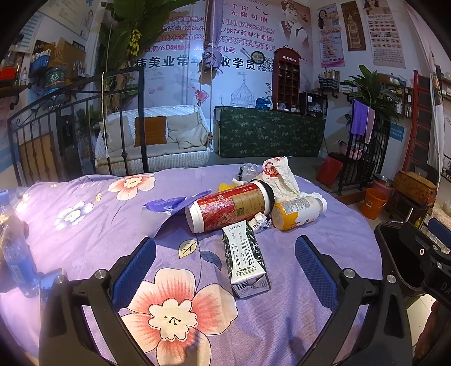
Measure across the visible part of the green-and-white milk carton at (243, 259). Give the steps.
Real span ≈ 4.9 cm
Opposite edges: (226, 264), (262, 254)
Apparent span = √((262 - 226)² + (264 - 254)²) = 37 px
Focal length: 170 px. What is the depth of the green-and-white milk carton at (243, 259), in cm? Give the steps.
Distance = focal length · real span / apparent span = 170 · 4.9 / 37 = 22.5 cm
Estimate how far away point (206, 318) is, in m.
0.171
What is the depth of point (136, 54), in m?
1.388
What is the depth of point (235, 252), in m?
0.228
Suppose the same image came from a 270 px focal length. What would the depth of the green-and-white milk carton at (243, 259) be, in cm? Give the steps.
Distance = focal length · real span / apparent span = 270 · 4.9 / 37 = 35.8 cm
